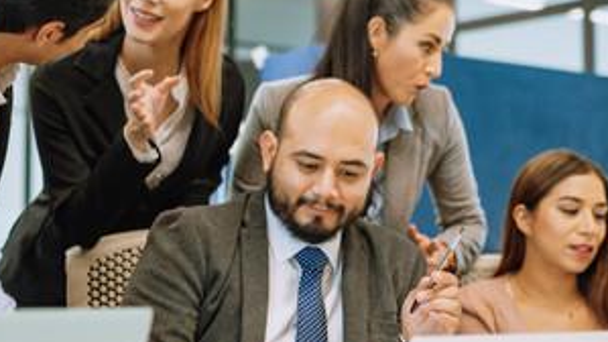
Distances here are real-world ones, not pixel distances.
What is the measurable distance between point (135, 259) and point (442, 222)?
98cm

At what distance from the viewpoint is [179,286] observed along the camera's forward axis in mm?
2052

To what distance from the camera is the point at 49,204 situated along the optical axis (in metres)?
2.48

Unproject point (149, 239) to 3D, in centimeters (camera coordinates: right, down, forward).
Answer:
(-27, 12, 213)

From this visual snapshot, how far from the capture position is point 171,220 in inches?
84.6

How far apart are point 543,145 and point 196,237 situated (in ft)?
11.2

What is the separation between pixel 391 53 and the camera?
2705 mm

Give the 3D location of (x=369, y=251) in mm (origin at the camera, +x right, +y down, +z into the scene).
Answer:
(113, 142, 2237)

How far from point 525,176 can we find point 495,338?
1.52 metres

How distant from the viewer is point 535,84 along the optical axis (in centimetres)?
527

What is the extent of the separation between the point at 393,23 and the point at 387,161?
33 centimetres

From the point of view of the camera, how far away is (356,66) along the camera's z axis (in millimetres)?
2724

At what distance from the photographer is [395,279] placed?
2227 millimetres

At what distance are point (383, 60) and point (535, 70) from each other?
265 centimetres

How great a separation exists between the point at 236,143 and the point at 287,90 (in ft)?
0.64

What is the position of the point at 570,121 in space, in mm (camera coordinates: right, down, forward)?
(1115, -213, 5429)

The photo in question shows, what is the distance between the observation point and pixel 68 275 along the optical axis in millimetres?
2235

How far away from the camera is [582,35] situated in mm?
7990
